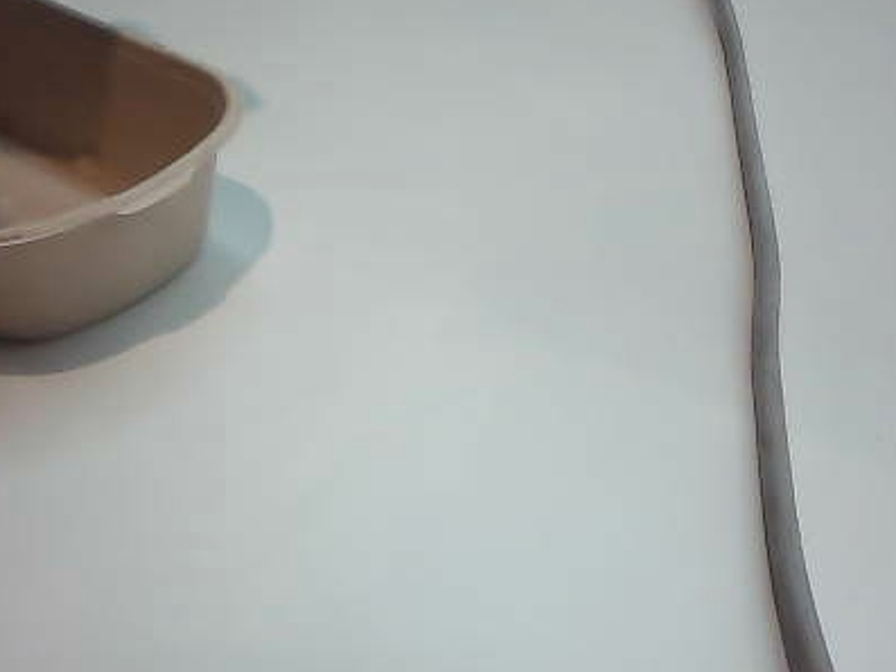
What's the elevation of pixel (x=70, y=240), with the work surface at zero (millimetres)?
42

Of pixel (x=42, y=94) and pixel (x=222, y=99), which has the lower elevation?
pixel (x=42, y=94)

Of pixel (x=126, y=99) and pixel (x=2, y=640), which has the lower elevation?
pixel (x=2, y=640)

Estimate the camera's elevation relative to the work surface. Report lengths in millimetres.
196

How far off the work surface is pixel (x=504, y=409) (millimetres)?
0

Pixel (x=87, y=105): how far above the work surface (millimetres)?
22

